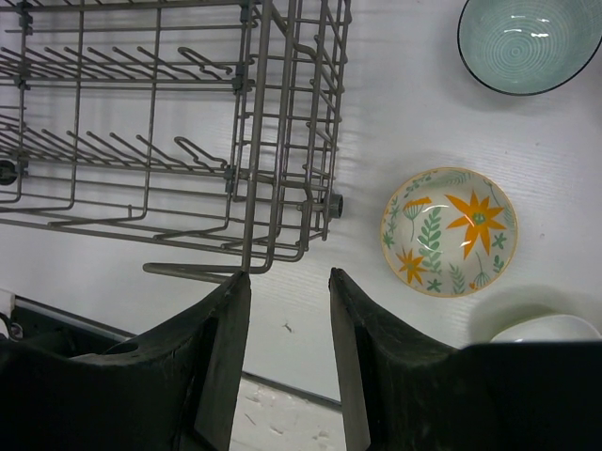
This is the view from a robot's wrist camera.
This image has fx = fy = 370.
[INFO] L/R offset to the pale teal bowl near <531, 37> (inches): 9 right
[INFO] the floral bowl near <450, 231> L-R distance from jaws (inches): 6 right
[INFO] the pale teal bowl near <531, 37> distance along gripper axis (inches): 11
